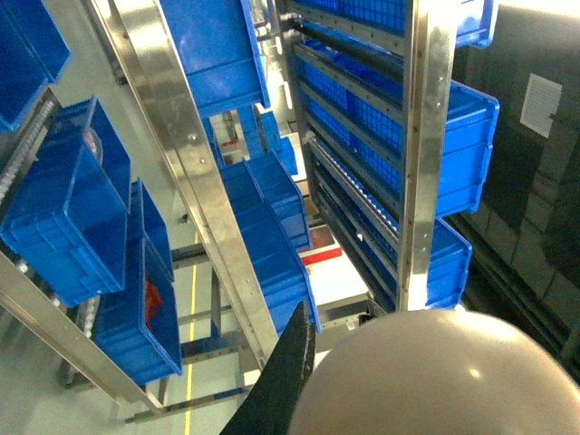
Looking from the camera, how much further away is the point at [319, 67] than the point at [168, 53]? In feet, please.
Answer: The depth of the point at [319, 67] exceeds that of the point at [168, 53] by 2.8 ft.
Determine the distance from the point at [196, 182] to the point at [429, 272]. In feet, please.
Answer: The 3D distance between the point at [196, 182] and the point at [429, 272] comes to 3.1 ft.
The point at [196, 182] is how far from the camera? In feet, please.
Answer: The distance between the lens and the point at [196, 182] is 2.5 ft.
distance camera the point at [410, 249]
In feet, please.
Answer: From the viewpoint of this photo, the point at [410, 249] is 3.9 ft away.
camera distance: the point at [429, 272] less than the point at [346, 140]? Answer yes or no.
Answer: Yes.
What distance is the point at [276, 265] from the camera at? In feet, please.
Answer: The distance from the camera to the point at [276, 265] is 4.1 ft.
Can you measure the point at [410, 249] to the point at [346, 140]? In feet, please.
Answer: The estimated distance from the point at [346, 140] to the point at [410, 249] is 2.0 ft.
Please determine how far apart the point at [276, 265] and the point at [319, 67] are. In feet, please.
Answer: A string stretched from the point at [276, 265] to the point at [319, 67] would measure 2.7 ft.
